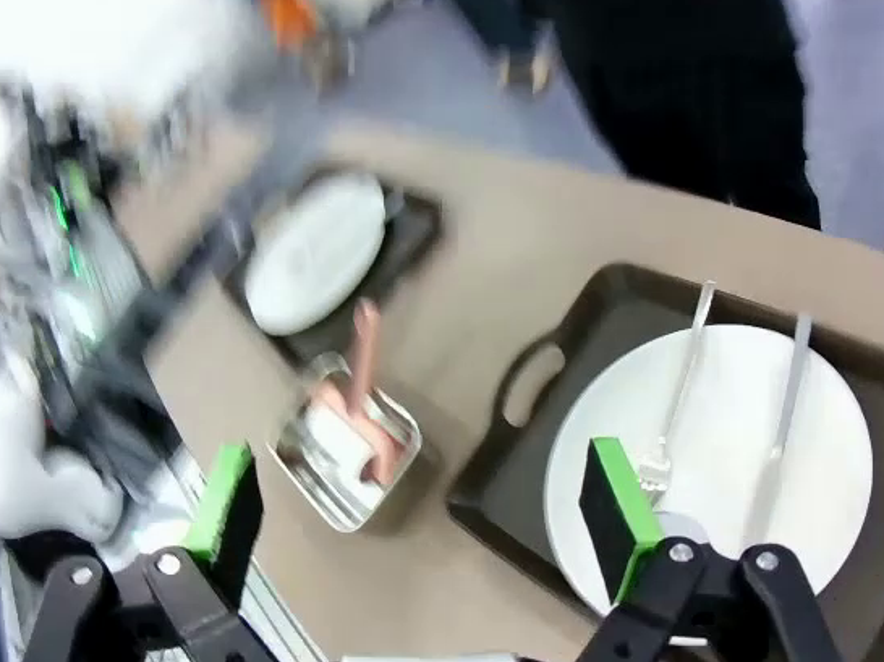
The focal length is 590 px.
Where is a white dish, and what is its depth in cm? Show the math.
Position in the image: (323, 248)
Endpoints: (254, 316), (381, 189)
Apparent span = √((381 - 254)² + (316 - 189)²) = 180 px
Real span ≈ 28.1 cm
Distance = focal length · real span / apparent span = 590 · 28.1 / 180 = 92.1 cm
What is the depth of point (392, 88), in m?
3.18
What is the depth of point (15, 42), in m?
2.80
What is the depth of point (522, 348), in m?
0.58
